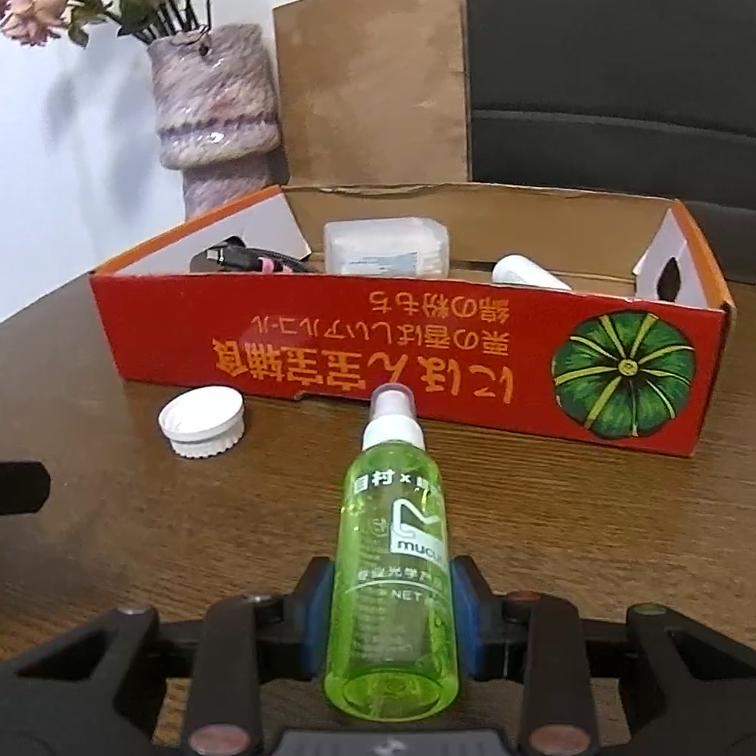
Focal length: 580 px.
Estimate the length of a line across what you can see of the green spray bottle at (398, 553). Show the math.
Real size ≈ 2.7 cm
Edges: (337, 553), (448, 553)
Apparent size = 448 - 337 = 111 px
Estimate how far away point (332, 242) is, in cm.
40.5
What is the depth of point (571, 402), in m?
0.24
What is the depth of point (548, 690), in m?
0.07
